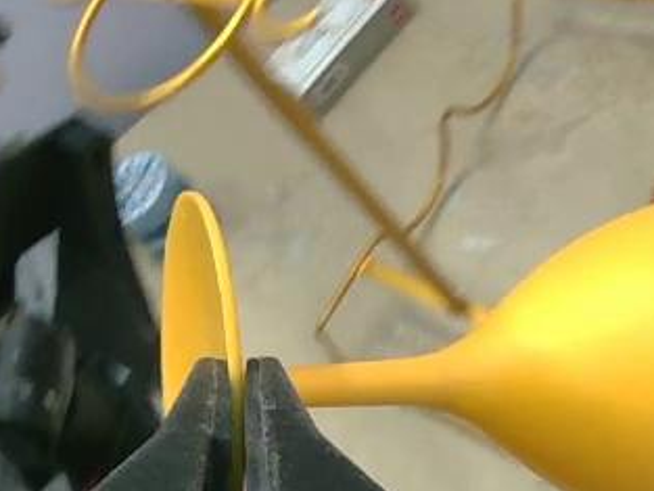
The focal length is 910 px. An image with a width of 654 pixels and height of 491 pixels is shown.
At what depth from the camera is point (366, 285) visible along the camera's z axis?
0.627 metres

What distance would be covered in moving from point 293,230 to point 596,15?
0.259 m

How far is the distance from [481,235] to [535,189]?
0.150 feet

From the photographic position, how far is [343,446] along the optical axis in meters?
0.580

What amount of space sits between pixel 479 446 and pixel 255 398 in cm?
44.7

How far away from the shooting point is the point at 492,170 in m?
0.628

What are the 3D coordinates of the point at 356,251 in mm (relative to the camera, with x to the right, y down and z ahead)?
(19, 5, 646)

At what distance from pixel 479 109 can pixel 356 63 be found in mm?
111

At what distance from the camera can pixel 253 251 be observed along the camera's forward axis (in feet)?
2.251

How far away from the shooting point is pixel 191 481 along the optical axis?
0.090m

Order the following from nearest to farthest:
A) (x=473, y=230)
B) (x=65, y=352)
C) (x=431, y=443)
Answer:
(x=65, y=352), (x=431, y=443), (x=473, y=230)

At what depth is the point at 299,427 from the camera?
108 millimetres

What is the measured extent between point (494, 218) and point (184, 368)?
0.452 m

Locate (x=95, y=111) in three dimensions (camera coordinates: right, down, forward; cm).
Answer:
(-21.0, -12.0, 80.7)

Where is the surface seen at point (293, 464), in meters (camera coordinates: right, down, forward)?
(-0.004, 0.023, 0.095)

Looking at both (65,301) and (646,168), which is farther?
(646,168)

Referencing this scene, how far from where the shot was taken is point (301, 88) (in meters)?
0.693

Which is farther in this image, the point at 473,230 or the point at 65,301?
the point at 473,230

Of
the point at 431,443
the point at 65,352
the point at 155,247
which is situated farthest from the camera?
the point at 155,247

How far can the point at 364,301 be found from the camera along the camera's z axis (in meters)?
0.622

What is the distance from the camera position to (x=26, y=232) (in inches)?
13.33

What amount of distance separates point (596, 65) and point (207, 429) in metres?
0.577

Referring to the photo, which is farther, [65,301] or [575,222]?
[575,222]
